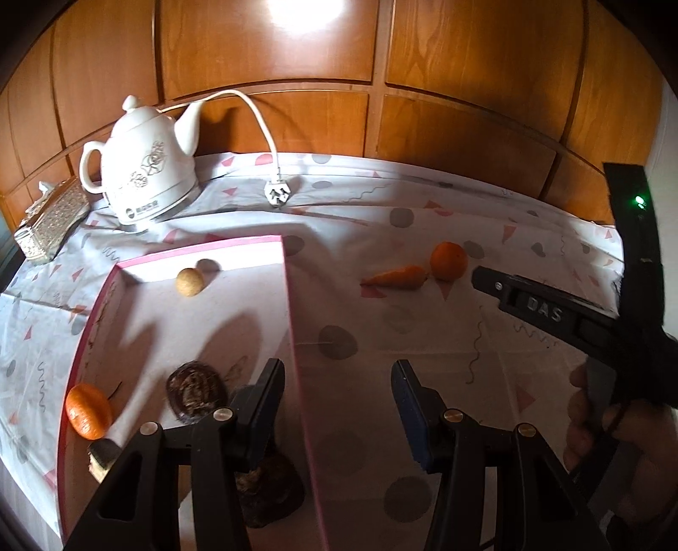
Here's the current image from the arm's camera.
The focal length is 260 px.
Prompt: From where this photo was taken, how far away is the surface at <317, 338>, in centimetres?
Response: 19.0 centimetres

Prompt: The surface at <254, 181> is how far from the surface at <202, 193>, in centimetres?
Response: 8.7 centimetres

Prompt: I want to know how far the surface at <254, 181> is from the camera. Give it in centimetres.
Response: 36.4 centimetres

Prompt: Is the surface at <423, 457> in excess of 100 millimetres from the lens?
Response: no

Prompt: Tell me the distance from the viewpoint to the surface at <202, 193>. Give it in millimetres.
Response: 348 millimetres

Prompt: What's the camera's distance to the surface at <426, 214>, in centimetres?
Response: 29.3 centimetres

